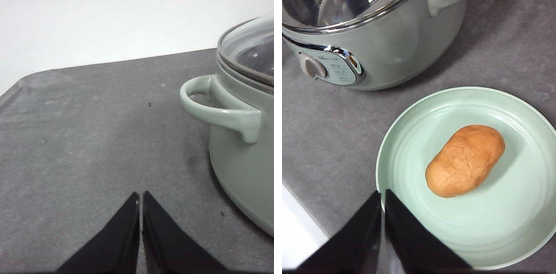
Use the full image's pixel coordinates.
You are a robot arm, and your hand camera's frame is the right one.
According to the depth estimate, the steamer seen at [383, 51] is 287 mm from the camera.
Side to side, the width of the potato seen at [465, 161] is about 51 mm.
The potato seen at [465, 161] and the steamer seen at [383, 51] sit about 147 mm from each other.
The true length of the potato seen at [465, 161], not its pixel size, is 89 mm.
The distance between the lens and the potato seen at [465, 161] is 254 mm.
